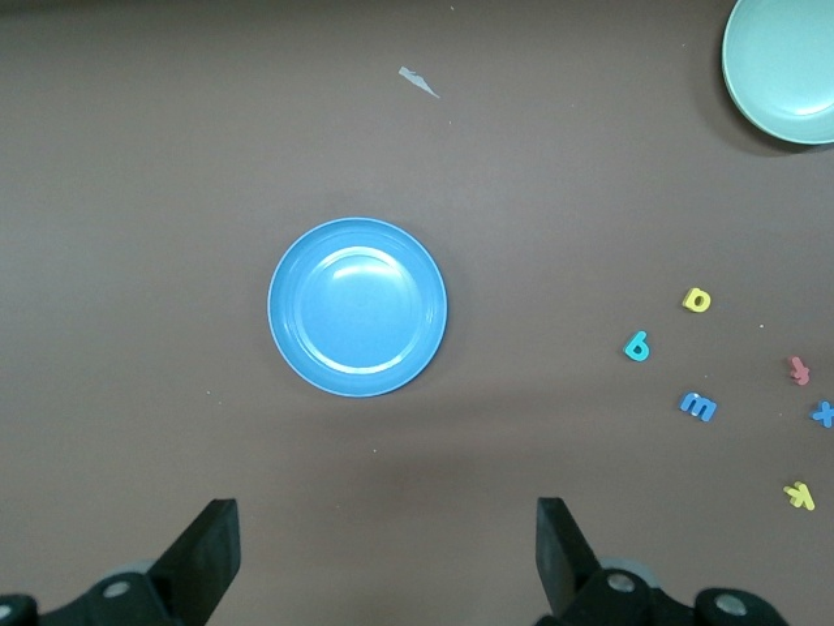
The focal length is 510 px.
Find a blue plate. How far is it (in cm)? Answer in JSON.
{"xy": [357, 292], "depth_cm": 57.1}
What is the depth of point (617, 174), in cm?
56.3
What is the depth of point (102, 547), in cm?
60.5
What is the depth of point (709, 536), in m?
0.58
